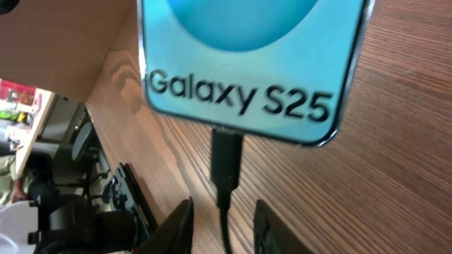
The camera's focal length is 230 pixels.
Q: The gripper needs to line up with the phone; what side-to-side move does that take?
A: right 0.008 m
